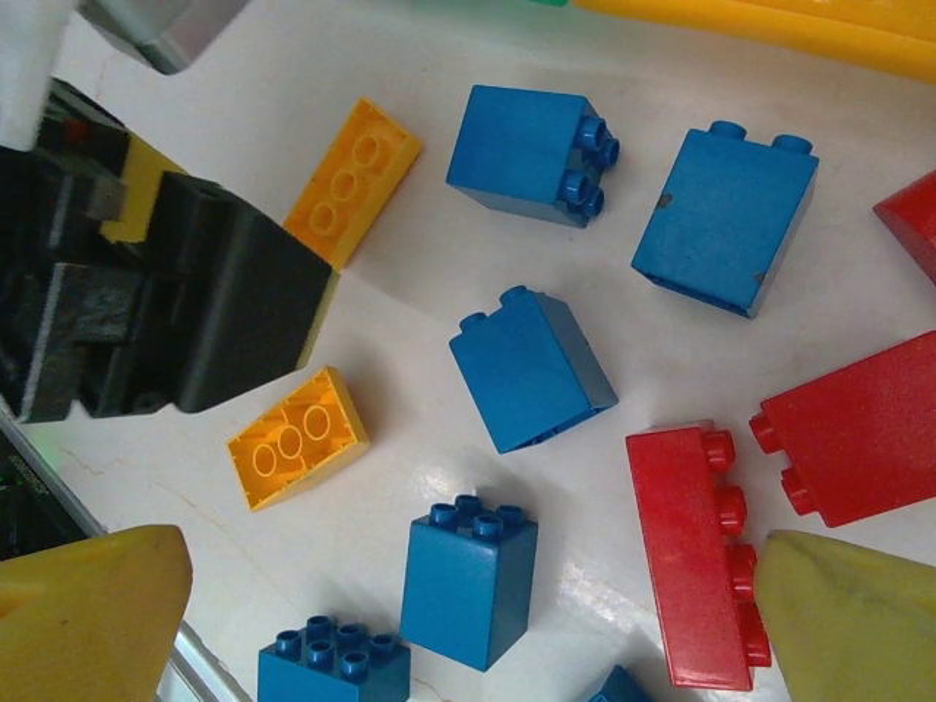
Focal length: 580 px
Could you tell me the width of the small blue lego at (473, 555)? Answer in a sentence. The real width of the small blue lego at (473, 555) is roughly 0.042 m.
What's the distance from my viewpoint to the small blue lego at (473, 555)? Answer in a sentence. The camera is separated from the small blue lego at (473, 555) by 0.172 m.
